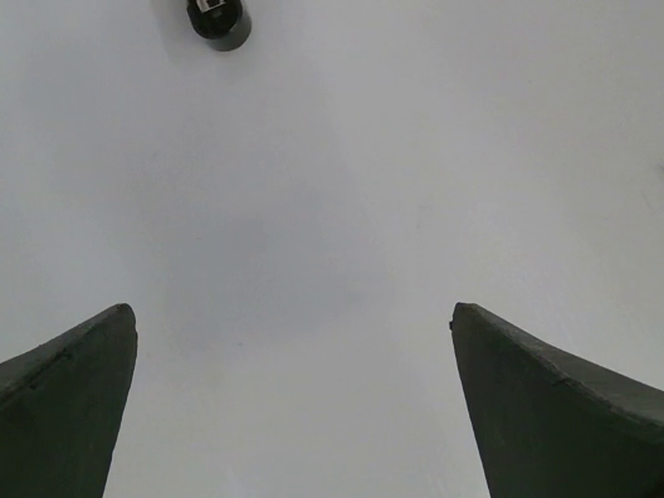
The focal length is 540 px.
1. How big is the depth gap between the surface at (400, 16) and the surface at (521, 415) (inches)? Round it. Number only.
7
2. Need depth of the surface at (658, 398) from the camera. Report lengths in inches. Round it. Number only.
3
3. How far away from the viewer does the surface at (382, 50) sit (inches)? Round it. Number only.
11
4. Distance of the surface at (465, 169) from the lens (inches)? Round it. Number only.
11
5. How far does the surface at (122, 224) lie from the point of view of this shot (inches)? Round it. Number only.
11
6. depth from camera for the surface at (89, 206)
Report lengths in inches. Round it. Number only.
11
